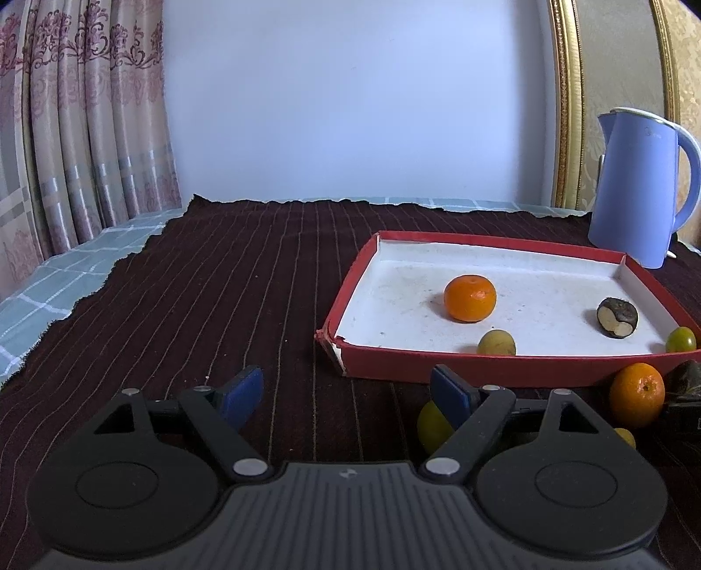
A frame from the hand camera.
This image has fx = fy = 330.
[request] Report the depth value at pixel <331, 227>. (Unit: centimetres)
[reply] 48.5 cm
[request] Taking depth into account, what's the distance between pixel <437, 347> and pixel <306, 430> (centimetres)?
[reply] 11.4 cm
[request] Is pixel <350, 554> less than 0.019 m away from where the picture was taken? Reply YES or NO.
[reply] NO
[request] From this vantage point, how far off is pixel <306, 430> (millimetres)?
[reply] 176 mm
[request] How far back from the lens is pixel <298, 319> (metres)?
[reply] 0.275 m
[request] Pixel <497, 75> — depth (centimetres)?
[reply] 65.5 cm
